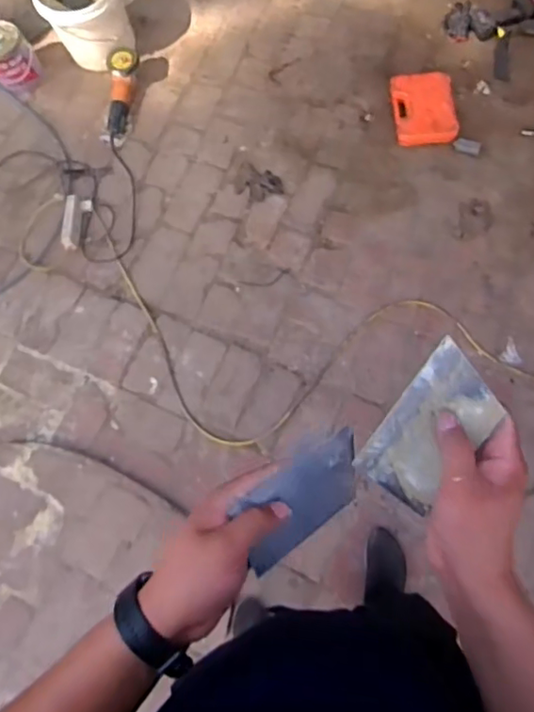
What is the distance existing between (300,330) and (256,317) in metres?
0.139

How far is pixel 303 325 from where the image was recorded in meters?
1.601

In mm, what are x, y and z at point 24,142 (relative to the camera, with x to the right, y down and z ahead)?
(-762, -681, 1838)

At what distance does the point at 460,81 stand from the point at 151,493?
1573 millimetres

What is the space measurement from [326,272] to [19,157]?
3.402 ft

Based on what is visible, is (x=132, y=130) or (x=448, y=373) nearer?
(x=448, y=373)

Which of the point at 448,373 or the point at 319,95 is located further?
the point at 319,95

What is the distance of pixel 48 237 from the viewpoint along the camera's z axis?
1.760 metres

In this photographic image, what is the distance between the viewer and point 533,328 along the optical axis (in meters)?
1.562

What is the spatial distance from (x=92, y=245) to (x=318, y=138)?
770 millimetres

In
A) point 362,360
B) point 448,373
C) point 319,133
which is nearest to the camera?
point 448,373

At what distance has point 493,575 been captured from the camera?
412 millimetres

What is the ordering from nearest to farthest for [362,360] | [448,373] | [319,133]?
[448,373]
[362,360]
[319,133]

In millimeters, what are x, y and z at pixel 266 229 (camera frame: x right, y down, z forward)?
(1, -390, 1720)

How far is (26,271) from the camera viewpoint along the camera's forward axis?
1756mm

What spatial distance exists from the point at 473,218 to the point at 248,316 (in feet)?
2.400

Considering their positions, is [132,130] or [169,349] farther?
[132,130]

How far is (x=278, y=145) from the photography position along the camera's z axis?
1.763 metres

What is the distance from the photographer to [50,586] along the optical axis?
1.585 metres

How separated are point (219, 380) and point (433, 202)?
0.823 metres

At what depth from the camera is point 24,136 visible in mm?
1849

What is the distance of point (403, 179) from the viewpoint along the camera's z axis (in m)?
1.671

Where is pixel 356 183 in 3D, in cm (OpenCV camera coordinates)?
(27.9, -53.6, 170.4)
